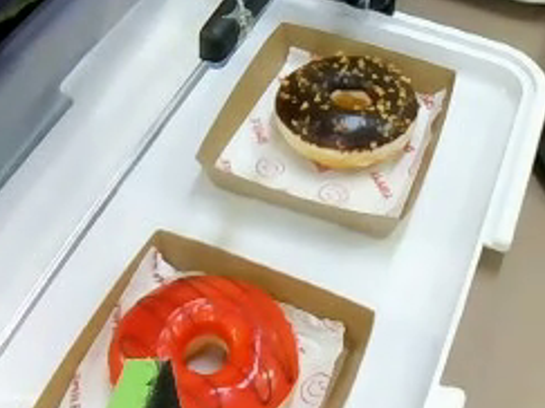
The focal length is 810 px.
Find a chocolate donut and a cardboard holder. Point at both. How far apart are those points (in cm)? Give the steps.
Chocolate donut: at (346, 108), depth ≈ 52.5 cm
Cardboard holder: at (431, 77), depth ≈ 56.0 cm
Gap in the image plane ≈ 6.3 cm
Depth gap = 56.0 − 52.5 = 3.5 cm
Distance = √(gap in the image plane² + depth gap²) = √(6.3² + 3.5²) = 7.2 cm
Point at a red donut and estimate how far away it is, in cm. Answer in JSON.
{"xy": [196, 312], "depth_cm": 39.6}
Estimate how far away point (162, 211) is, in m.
0.49
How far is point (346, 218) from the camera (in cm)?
48.2
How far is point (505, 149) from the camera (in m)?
0.53
